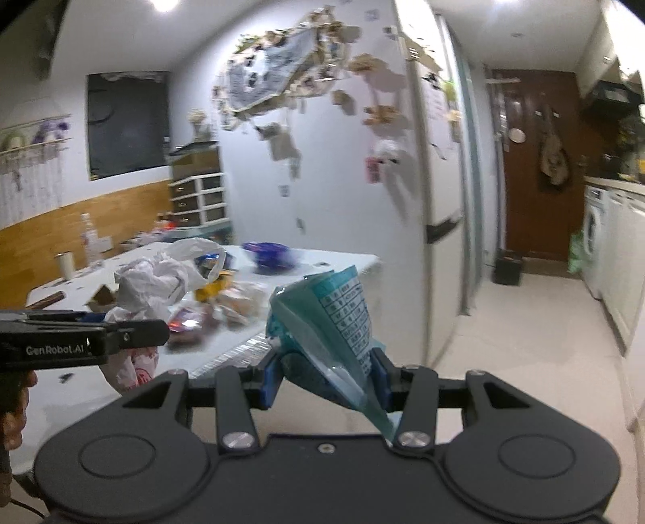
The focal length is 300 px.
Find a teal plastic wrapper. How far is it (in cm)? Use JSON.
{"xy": [319, 317], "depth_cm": 11.8}
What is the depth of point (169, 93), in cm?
170.8
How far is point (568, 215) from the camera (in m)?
2.148
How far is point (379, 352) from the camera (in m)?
0.122
